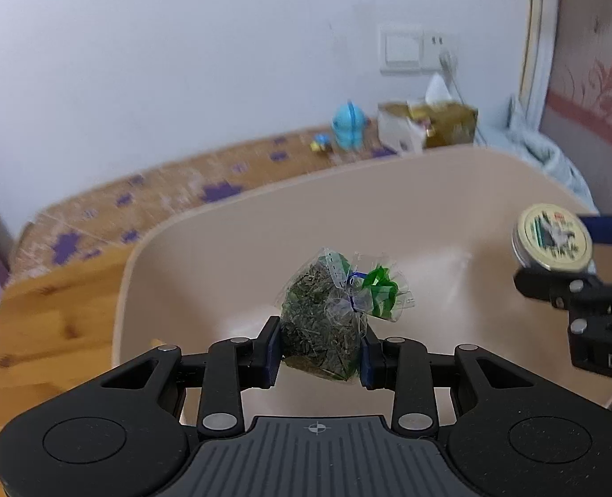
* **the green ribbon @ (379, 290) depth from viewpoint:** 12.3 cm
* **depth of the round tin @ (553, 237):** 14.7 cm
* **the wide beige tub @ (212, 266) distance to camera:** 23.7 cm
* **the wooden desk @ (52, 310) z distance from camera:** 30.5 cm
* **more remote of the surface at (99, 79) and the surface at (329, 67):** The surface at (329, 67)
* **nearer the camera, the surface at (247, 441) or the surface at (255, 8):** The surface at (247, 441)
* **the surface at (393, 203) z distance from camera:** 25.4 cm
